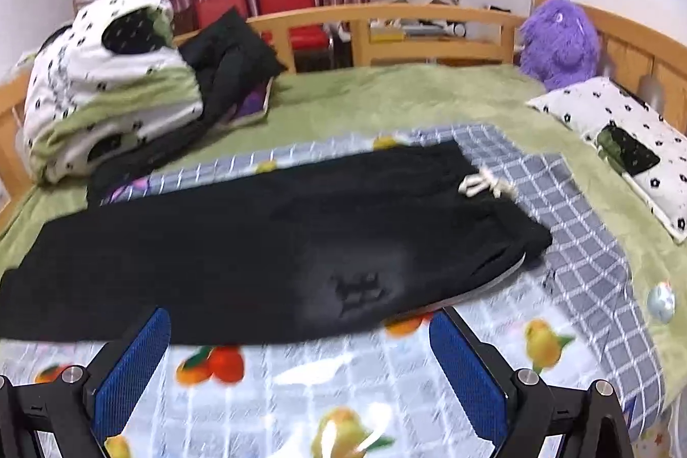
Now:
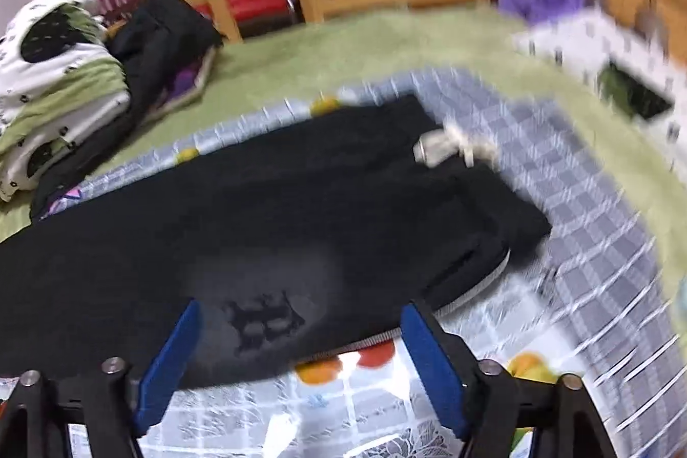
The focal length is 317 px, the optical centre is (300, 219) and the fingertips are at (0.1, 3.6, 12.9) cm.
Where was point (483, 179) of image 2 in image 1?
[508, 207]
